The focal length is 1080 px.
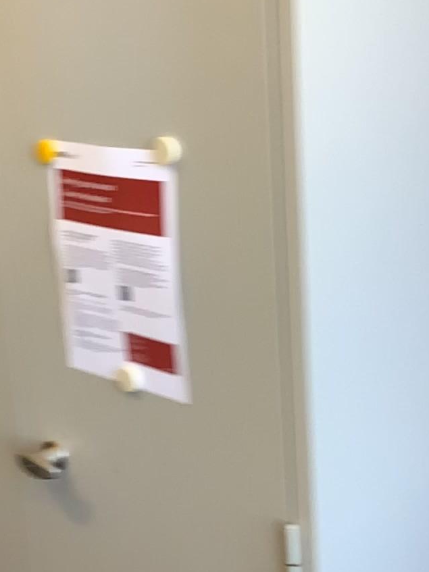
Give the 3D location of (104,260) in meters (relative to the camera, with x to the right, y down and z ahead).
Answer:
(-0.13, -0.03, 1.27)

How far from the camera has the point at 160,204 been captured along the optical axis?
3.81 ft

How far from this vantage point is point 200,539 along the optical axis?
4.31 feet

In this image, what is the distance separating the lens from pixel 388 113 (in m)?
1.14

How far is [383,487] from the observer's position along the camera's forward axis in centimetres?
124

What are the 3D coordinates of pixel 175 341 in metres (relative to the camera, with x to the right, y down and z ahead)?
(-0.04, 0.06, 1.20)

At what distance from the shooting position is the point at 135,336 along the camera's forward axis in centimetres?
123

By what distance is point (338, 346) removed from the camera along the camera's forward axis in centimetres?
113

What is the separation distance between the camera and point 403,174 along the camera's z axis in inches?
46.2

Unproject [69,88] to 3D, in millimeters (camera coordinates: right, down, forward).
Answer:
(-169, -231, 1244)

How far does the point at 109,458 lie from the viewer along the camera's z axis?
4.62 ft

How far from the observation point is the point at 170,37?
1.12 meters
